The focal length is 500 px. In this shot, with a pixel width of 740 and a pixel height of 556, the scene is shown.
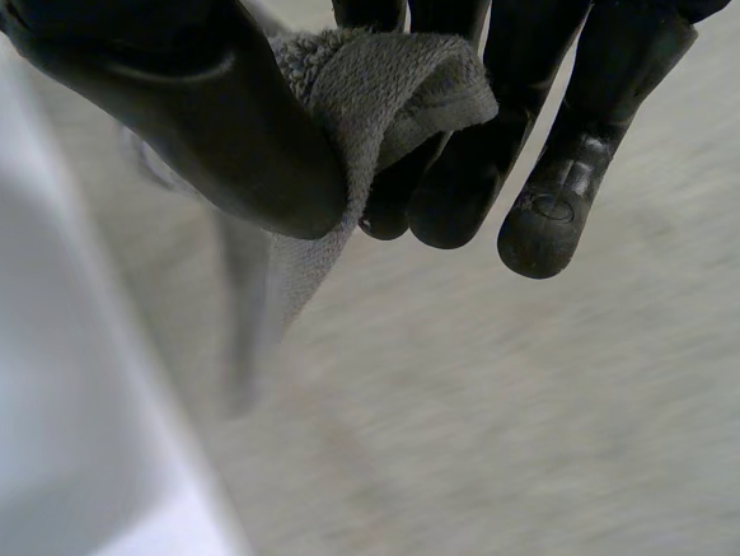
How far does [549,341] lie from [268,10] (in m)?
0.529

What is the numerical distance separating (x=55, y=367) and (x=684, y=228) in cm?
65.3

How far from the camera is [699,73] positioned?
53.6 centimetres

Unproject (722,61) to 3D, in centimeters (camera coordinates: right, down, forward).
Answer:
(38.5, -23.6, 53.4)

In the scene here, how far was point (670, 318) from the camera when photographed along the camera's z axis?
1.670 feet

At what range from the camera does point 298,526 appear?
537mm

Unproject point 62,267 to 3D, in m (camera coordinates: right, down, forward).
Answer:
(-0.358, -0.012, 0.586)

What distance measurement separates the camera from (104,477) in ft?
1.516

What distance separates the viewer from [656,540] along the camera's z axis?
48.1cm

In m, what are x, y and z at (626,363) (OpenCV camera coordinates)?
(0.264, 0.088, 0.510)

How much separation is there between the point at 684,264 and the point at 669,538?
0.899 ft

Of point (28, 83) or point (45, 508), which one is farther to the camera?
point (28, 83)

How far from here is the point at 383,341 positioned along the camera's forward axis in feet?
1.811

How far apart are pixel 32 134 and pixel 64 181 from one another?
0.278 feet

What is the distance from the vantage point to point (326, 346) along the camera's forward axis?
0.561m

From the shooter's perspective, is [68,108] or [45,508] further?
[68,108]

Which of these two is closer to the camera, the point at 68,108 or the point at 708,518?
the point at 708,518

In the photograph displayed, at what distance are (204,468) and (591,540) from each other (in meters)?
0.415

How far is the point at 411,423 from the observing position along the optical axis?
535 mm

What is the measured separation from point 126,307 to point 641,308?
0.582 metres

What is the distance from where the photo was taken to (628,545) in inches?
19.09
